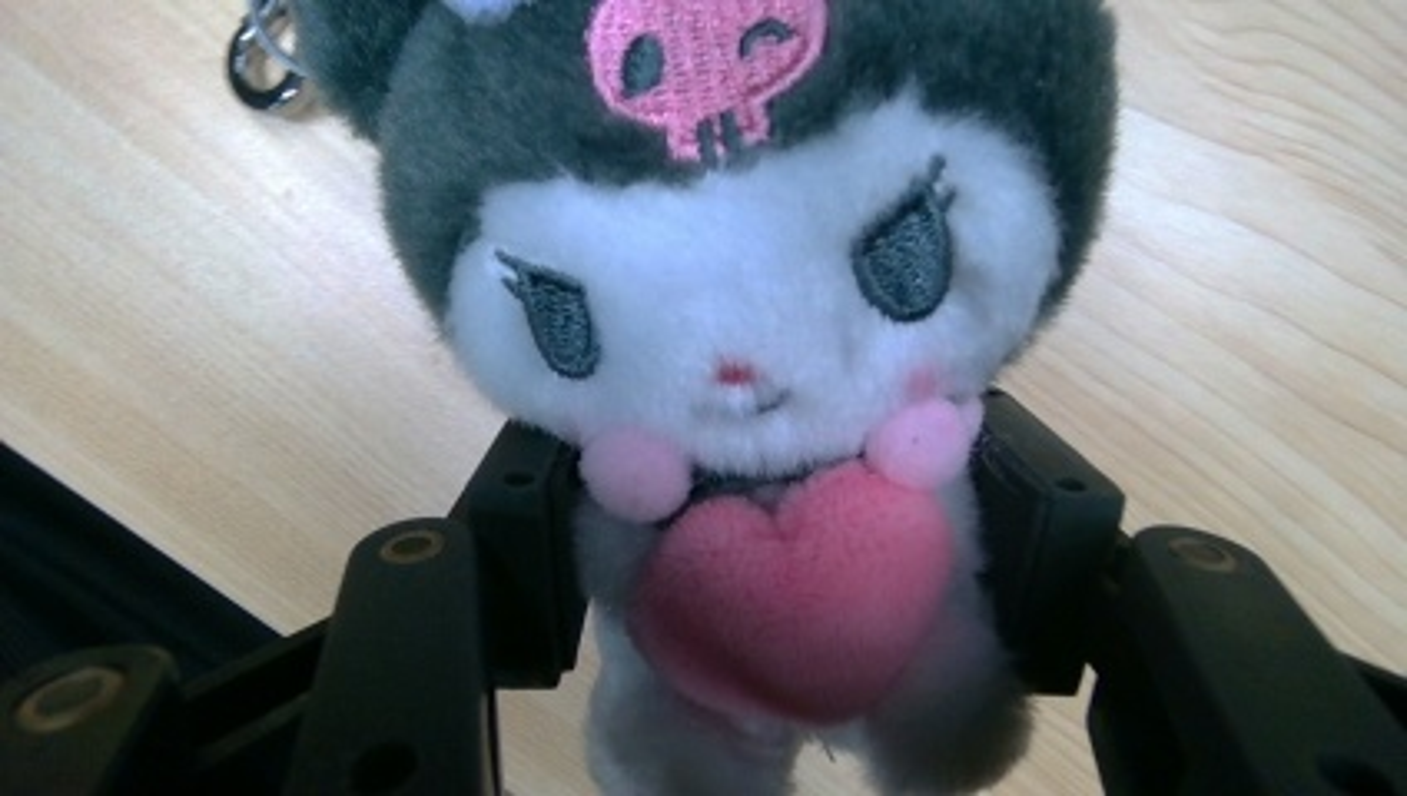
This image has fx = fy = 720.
**How must the plush toy at (744, 200) translate in the camera frame (left/right, up/down, forward/back) to arrive where the pink heart at (784, 605) is?**
Right: 0.4cm, down: 3.4cm, forward: 0.8cm

**Based on the image, is the pink heart more than 1cm across? Answer yes or no.**
Yes

